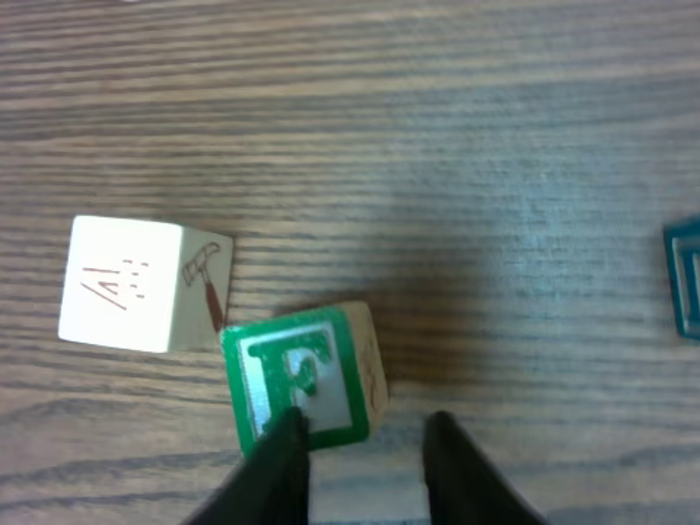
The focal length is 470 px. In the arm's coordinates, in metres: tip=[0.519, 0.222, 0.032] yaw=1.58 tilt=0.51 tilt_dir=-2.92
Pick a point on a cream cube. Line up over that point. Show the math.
Cream cube: at (148, 269)
Where the gripper would land: (383, 420)
Offset right in the picture ~ -0.056 m
Offset up in the picture ~ 0.034 m
Picture right, in the arm's axes = (cos(yaw), sin(yaw)) = (cos(1.58), sin(1.58)) = (-0.009, 1.000)
Picture up, in the arm's axes = (-sin(yaw), cos(yaw)) = (-1.000, -0.009)
Move = offset right * picture right + offset up * picture up = -0.056 * (-0.009, 1.000) + 0.034 * (-1.000, -0.009) = (-0.033, -0.056) m
Target = tip + move = (0.519, 0.222) + (-0.033, -0.056) = (0.486, 0.166) m
Distance to move = sqrt((-0.033)**2 + (-0.056)**2) = 0.065 m
Lined up before the move (within 0.02 m)? 0.065 >= 0.02, so no
